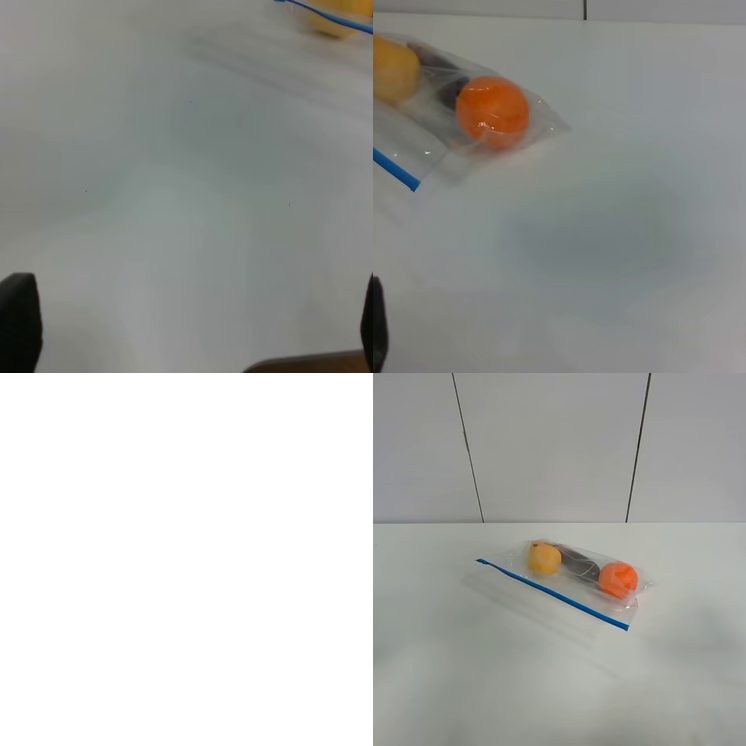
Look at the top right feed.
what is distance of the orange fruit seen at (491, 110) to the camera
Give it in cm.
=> 47.9 cm.
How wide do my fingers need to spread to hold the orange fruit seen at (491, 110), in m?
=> 0.079 m.
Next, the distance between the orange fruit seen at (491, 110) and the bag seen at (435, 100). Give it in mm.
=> 117 mm.
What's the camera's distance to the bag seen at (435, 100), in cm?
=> 56.3 cm.
